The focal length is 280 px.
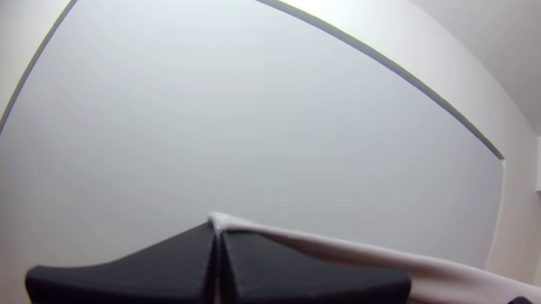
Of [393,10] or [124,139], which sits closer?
[124,139]

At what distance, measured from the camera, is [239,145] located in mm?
700

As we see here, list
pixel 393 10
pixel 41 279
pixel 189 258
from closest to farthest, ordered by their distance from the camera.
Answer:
1. pixel 41 279
2. pixel 189 258
3. pixel 393 10

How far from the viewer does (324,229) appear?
28.10 inches

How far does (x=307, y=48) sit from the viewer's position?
80.1 centimetres

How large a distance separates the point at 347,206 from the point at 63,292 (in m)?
0.759

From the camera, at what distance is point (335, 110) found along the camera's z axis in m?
0.781

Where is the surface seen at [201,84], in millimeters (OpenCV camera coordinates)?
(-178, -180, 707)

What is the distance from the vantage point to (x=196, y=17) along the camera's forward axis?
74.3 cm

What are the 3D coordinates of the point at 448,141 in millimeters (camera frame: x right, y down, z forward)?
(662, -38, 881)

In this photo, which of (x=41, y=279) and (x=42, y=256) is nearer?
(x=41, y=279)

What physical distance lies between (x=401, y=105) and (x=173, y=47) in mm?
725

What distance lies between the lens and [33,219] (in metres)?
0.536

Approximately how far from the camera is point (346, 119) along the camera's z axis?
2.575 ft

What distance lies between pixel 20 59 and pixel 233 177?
0.788 metres

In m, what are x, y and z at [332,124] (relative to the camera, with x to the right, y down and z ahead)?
(0.174, -0.075, 0.771)

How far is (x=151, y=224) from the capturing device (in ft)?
2.021

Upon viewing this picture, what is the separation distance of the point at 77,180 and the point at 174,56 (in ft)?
1.399

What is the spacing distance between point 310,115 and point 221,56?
0.292 meters

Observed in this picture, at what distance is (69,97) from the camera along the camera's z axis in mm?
618

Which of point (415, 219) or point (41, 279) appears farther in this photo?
point (415, 219)

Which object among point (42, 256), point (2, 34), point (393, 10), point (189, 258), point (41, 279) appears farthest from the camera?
point (393, 10)

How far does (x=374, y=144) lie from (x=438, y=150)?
0.970ft
